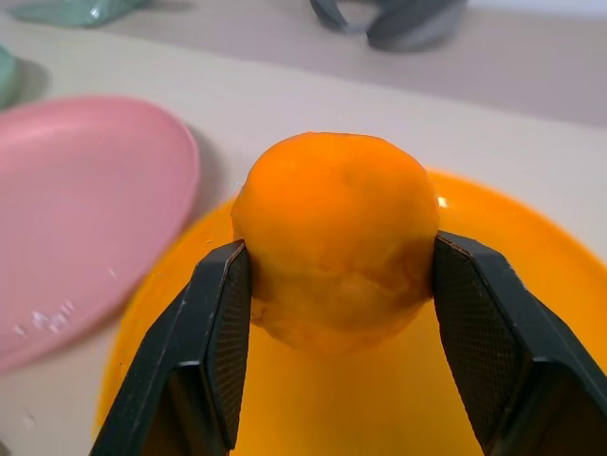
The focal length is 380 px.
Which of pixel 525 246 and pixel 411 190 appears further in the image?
pixel 525 246

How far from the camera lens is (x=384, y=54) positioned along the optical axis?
0.352 meters

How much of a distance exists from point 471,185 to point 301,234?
0.490 feet

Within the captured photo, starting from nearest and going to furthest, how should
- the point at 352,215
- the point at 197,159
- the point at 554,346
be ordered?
the point at 554,346, the point at 352,215, the point at 197,159

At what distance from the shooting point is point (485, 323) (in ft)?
0.225

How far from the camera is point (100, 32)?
429 millimetres

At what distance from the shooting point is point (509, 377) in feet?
0.203

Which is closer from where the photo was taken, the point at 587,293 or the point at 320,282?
the point at 320,282

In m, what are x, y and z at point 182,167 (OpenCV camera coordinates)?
(-0.072, -0.038, 0.234)

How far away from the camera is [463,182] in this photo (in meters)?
0.201

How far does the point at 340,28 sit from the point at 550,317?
39.9cm

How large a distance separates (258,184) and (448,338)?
57mm

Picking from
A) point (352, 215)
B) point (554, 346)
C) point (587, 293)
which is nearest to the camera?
point (554, 346)

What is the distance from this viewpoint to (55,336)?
0.161 meters

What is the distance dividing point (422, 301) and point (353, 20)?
1.235ft

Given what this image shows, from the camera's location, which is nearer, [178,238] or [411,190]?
[411,190]

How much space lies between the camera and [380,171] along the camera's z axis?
3.49 inches

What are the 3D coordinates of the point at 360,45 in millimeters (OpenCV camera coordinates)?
(61, -180, 368)

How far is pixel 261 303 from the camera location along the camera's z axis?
9.5cm

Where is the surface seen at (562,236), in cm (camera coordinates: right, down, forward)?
(12.5, 0.4, 17.6)

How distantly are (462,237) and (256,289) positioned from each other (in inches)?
1.98

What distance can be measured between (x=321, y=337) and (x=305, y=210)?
32 millimetres

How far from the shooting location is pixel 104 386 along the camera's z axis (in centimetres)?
14.5
